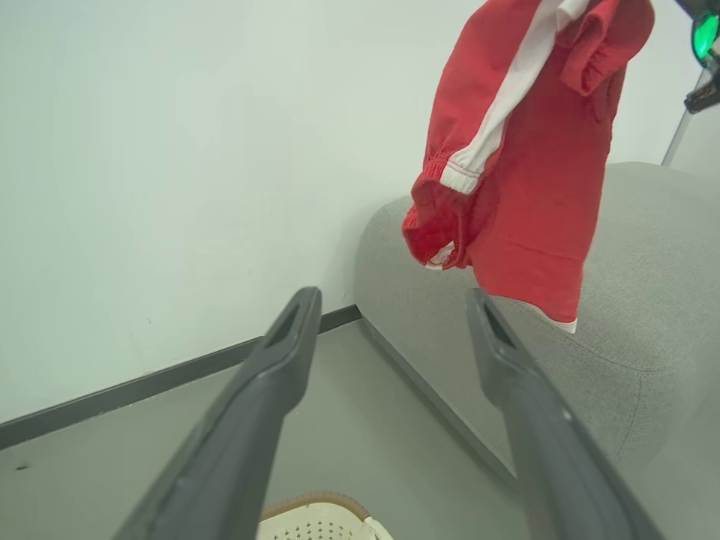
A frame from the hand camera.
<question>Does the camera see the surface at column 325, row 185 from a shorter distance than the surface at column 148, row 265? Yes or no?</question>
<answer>no</answer>
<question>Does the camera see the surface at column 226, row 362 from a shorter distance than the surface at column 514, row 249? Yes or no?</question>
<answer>no</answer>
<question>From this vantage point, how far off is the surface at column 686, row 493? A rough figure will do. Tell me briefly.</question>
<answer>55 cm.</answer>
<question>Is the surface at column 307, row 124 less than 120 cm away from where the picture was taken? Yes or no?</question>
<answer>yes</answer>
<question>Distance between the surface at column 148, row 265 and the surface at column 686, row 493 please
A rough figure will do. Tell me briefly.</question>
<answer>Best guess: 100 cm.</answer>
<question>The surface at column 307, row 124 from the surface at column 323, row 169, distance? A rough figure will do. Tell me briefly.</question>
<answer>roughly 8 cm</answer>
